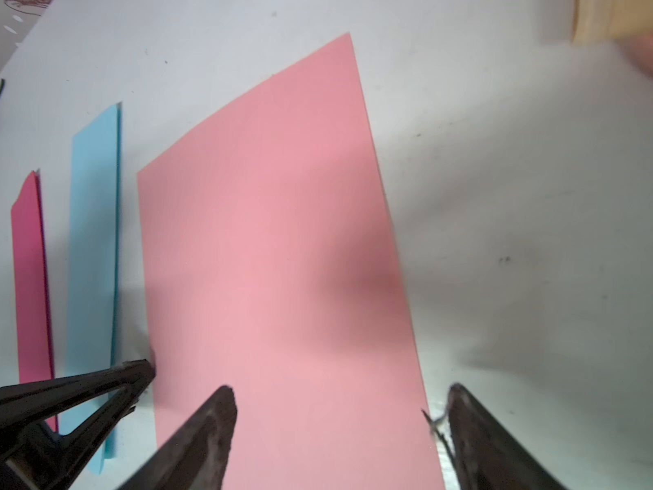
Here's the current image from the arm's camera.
Pixel 539,53 is how far from the camera? Give it in cm. 10.4 cm
Estimate the distance from the camera to pixel 354,386. Give it in cm. 13.6 cm
Need to know the nearer one: pixel 115,162 or pixel 652,280. pixel 652,280
camera to pixel 453,266 distance pls
Give it in cm. 11.6 cm
From this vantage point, how far off is pixel 228,382? Give it in cm. 17.9 cm
Camera distance of pixel 629,143? Give it in cm. 9.0 cm
